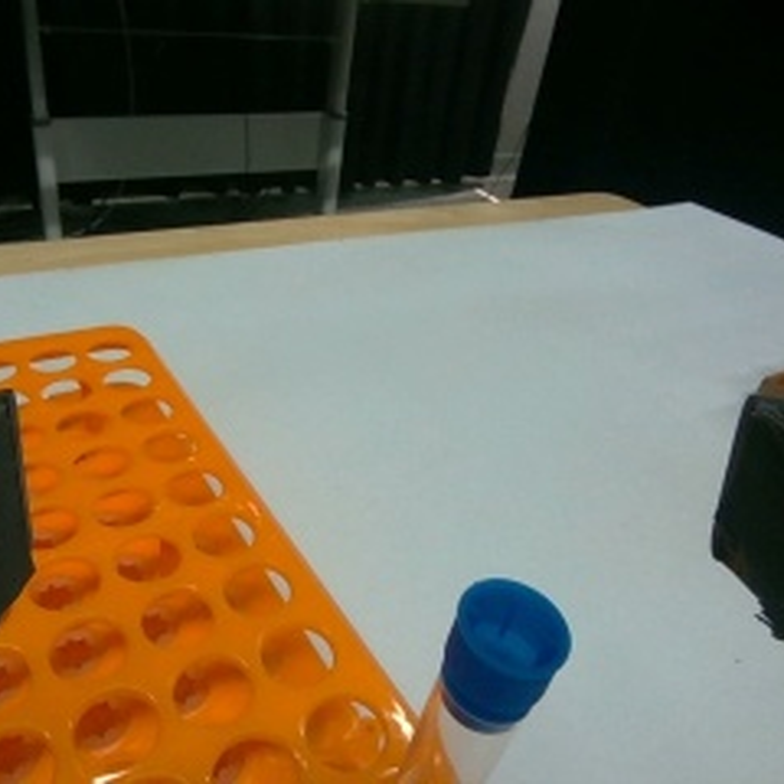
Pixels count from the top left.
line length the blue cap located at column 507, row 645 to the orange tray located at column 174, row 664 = 95 mm.
